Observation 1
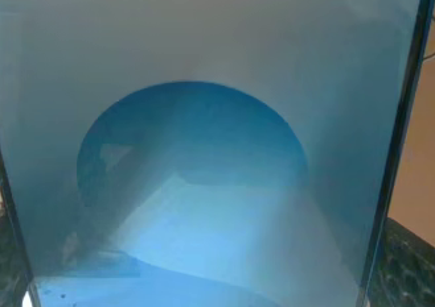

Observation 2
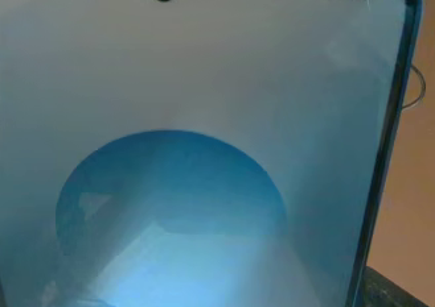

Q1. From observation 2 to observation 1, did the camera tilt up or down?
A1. Down

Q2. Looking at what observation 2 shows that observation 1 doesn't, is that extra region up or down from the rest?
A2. Up

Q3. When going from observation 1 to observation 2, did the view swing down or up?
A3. Up

